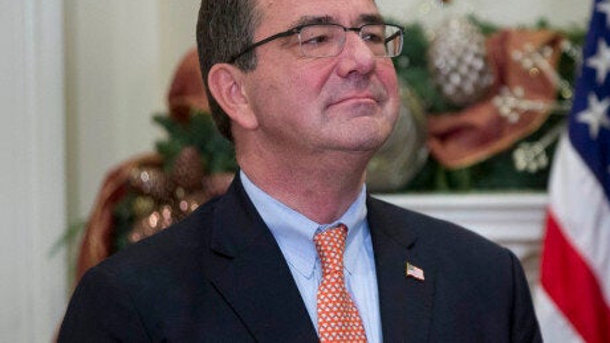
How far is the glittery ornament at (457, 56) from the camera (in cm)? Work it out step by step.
Edge pixels: (461, 17), (461, 107)
Physical span ≈ 26.8 cm
Apparent span = 107 - 17 = 90 px
Focal length ≈ 2300 px
Depth = focal length * physical span / apparent span = 2300 * 26.8 / 90 = 684.9 cm
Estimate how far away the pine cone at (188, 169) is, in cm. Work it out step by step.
Edge pixels: (188, 146), (188, 192)
Physical span ≈ 13.1 cm
Apparent span = 192 - 146 = 46 px
Depth = focal length * physical span / apparent span = 2300 * 13.1 / 46 = 655.0 cm
